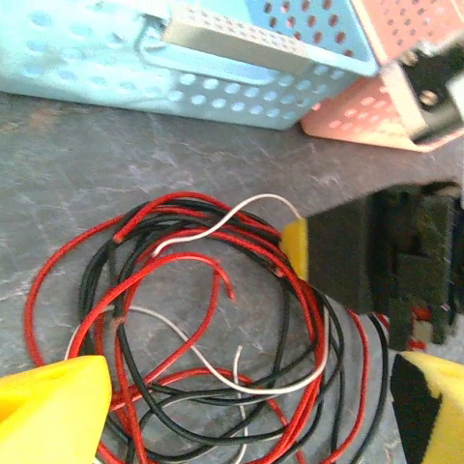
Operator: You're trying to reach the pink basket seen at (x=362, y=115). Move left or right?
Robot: Right
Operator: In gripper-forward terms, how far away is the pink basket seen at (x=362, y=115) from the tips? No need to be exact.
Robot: Approx. 9 in
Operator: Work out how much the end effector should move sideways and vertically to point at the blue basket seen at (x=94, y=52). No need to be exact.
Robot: Left: 3 in, up: 3 in
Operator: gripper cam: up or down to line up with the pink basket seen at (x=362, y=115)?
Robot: Up
